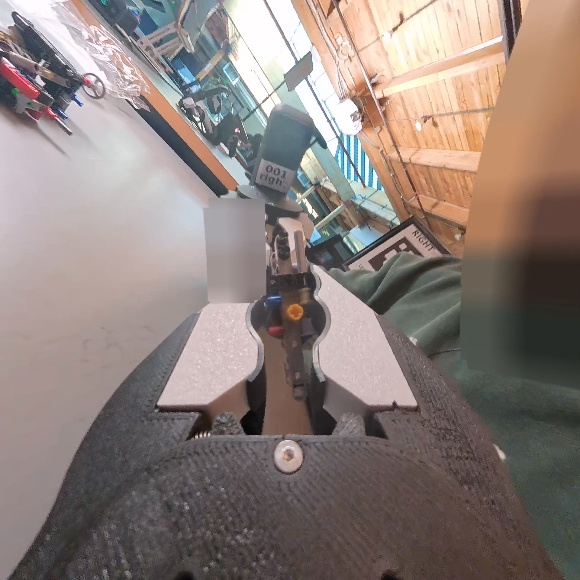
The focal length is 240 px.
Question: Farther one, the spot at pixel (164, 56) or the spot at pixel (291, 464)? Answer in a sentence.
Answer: Of the spot at pixel (164, 56) and the spot at pixel (291, 464), the camera is farther from the spot at pixel (164, 56).

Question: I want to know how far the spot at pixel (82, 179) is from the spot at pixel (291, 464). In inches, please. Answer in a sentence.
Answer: As the crow flies, the spot at pixel (82, 179) to the spot at pixel (291, 464) is 11.4 inches.

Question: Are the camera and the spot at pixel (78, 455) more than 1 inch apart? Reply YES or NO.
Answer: YES

